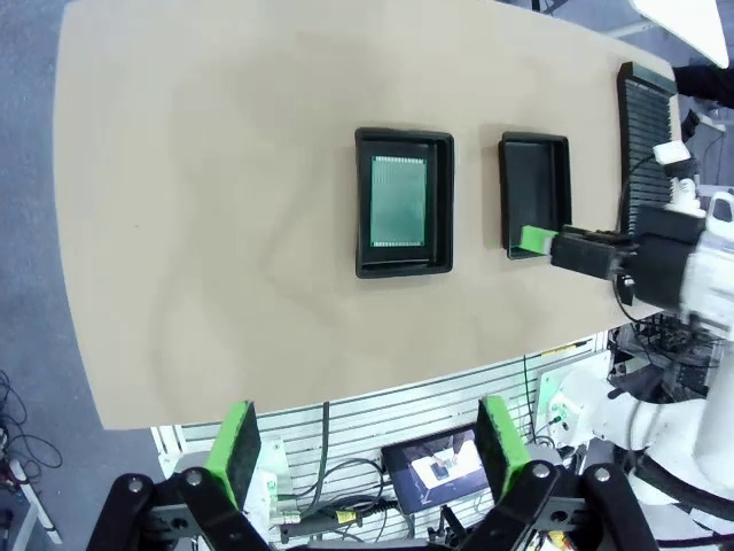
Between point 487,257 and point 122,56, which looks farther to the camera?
point 487,257

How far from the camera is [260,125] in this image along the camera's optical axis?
1.557 ft

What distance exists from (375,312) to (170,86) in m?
0.41

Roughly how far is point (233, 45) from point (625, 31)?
1.16m

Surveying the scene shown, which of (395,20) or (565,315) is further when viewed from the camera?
(565,315)

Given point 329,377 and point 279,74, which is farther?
point 329,377

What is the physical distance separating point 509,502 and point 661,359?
2.11 metres

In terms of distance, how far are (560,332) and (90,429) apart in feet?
5.31

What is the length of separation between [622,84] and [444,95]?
1.354 feet

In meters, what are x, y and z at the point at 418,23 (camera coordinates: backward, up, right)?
(-0.507, 0.365, 0.071)

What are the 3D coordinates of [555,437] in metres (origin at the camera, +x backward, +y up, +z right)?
(-0.909, -0.394, 0.470)

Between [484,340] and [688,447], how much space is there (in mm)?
475

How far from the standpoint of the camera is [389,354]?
23.28 inches

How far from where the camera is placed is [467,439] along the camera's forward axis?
0.81 meters

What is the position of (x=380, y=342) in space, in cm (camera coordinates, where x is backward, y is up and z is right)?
(-58.3, -8.9, 1.8)

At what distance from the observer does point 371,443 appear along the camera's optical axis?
776mm

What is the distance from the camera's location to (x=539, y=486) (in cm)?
9.0

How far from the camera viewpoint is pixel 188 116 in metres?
0.44

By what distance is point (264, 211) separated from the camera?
49.8cm

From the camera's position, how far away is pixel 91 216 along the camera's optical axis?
42.7 cm

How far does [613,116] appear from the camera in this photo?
0.65 meters

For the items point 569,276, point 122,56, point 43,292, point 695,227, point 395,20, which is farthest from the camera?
point 43,292

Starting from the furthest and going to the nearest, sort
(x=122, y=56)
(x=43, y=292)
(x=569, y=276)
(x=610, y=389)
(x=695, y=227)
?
1. (x=43, y=292)
2. (x=610, y=389)
3. (x=569, y=276)
4. (x=122, y=56)
5. (x=695, y=227)
